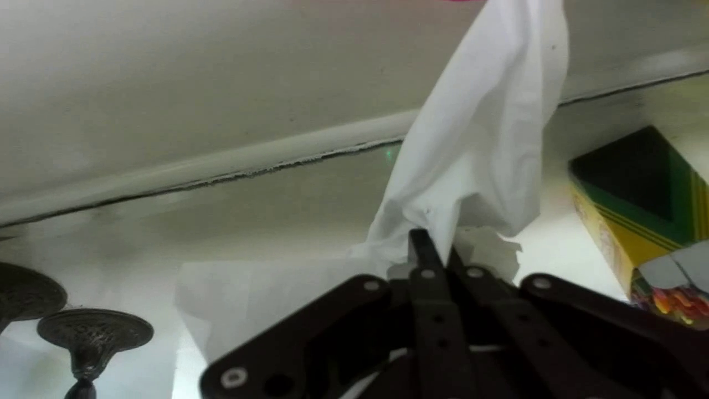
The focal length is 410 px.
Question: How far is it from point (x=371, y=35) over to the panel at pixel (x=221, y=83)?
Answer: About 7.9cm.

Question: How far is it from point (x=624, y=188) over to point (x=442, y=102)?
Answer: About 17.9cm.

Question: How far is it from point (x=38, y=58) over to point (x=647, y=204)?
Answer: About 33.2cm.

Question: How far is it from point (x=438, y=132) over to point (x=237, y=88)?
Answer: About 11.4cm.

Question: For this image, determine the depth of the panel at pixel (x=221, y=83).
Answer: Looks like 20.5cm.

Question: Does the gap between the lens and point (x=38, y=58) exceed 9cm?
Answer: yes

